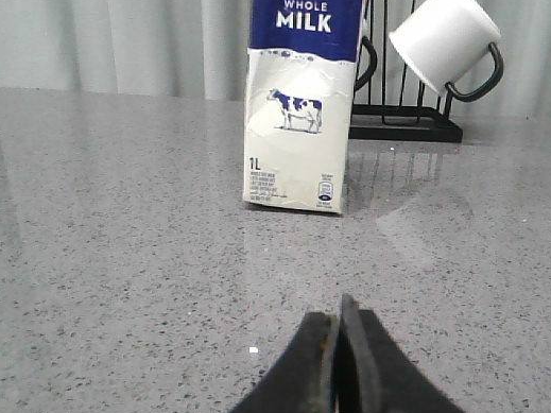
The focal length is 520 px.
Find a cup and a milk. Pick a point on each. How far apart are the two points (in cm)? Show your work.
Cup: at (448, 33), depth ≈ 53.0 cm
Milk: at (305, 36), depth ≈ 33.7 cm
Gap across the image ≈ 15.2 cm
Depth gap = 53.0 - 33.7 = 19.3 cm
Straight-line distance = sqrt(gap across the image^2 + depth gap^2) = sqrt(15.2^2 + 19.3^2) = 24.6 cm
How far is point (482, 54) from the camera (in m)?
0.553
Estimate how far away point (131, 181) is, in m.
0.430
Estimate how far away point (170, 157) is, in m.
0.492
